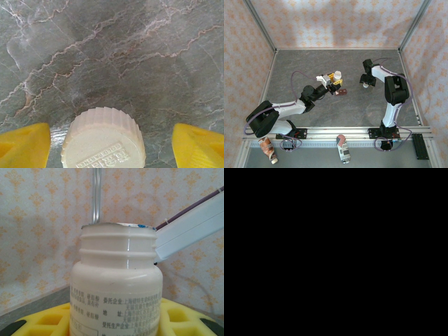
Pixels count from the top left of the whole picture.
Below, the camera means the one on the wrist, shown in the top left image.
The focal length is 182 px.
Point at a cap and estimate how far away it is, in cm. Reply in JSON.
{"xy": [103, 144], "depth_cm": 8.4}
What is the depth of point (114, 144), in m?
0.08
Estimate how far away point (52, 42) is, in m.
0.09
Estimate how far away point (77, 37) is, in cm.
8.6
